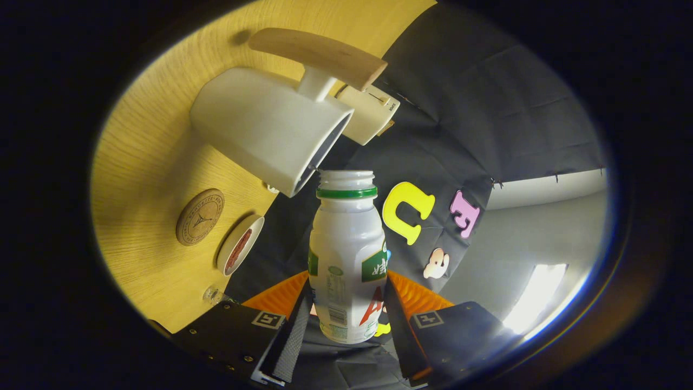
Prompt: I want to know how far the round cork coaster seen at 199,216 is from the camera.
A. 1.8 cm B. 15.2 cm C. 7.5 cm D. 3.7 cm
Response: B

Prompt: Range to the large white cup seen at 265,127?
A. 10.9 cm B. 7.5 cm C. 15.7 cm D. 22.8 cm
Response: B

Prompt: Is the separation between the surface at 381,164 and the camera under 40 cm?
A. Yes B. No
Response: B

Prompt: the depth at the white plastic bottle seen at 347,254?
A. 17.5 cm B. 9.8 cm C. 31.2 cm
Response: B

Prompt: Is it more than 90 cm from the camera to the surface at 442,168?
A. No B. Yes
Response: B

